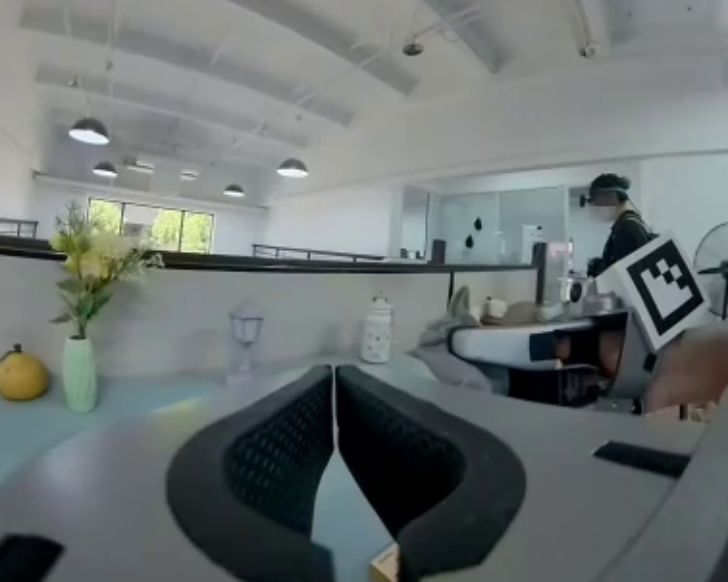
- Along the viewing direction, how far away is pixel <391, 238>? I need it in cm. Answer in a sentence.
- Along the camera's viewing axis, pixel <391, 238> is 479.4 cm out.
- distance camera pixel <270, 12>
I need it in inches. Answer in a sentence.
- In this image, the depth of pixel <270, 12> is roughly 83.7 in.
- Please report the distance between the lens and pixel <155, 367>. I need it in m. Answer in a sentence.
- The z-distance from the camera to pixel <155, 367> is 0.533 m.
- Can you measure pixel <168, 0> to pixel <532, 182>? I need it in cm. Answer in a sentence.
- From pixel <168, 0> to pixel <532, 182> it is 573.9 cm.
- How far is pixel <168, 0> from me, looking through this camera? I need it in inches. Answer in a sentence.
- Pixel <168, 0> is at a depth of 68.0 in.
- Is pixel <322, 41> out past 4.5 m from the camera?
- no
